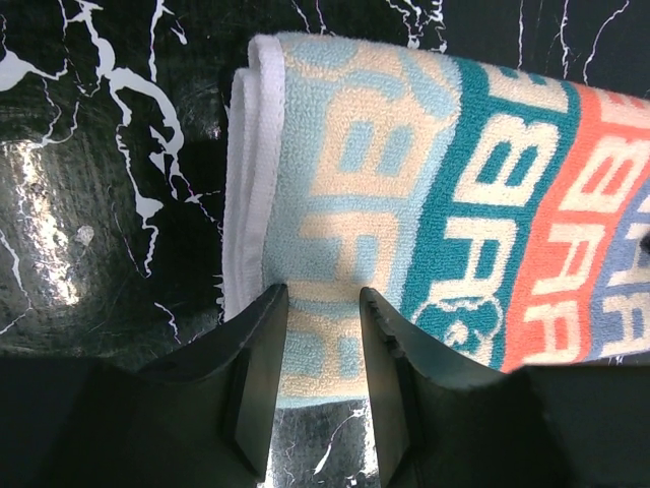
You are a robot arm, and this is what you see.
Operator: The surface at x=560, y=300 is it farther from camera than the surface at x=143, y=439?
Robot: yes
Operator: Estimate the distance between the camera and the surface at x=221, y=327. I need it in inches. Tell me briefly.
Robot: Close to 3.9in.
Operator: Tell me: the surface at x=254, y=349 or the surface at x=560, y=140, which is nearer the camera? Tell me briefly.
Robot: Going with the surface at x=254, y=349.
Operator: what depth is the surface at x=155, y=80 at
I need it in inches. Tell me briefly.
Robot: It's about 4.7in away.
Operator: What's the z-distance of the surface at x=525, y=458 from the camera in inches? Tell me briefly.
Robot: The camera is 1.4in from the surface at x=525, y=458.
